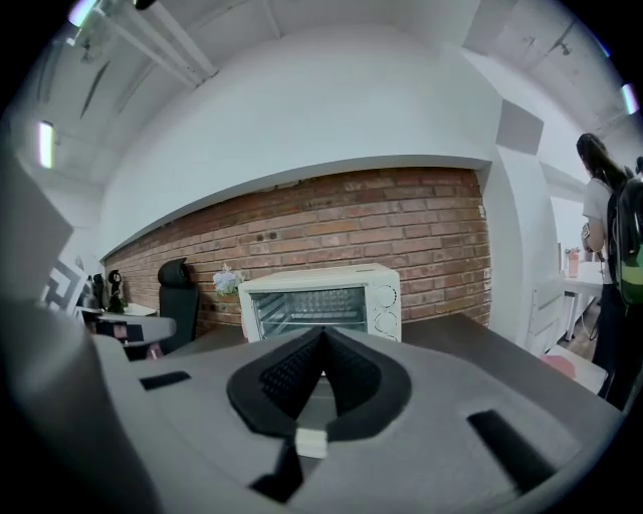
[request] Work out how far the point at (x=352, y=309) is from the point at (x=231, y=304). (in centimeters) Answer in JSON.
[reply] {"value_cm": 62.9}
[request] Which one's further back, the point at (x=246, y=227) or the point at (x=356, y=116)? Answer in JSON.
[reply] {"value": "point at (x=246, y=227)"}
[request] Depth estimate for the point at (x=231, y=304), please. (in centimeters) Answer in JSON.
[reply] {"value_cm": 72.3}
[request] Find the depth of the point at (x=237, y=123). (in centimeters) Answer in JSON.
[reply] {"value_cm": 58.5}
[request] Guess how far the point at (x=352, y=309) is from the lens. (in centimeters) Answer in JSON.
[reply] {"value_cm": 58.5}
[request] What's the camera depth reading for the point at (x=200, y=171)? (in centimeters) Answer in JSON.
[reply] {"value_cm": 61.6}
[request] what depth is the point at (x=364, y=183) at
(in centimeters) Answer in JSON.
[reply] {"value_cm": 62.3}
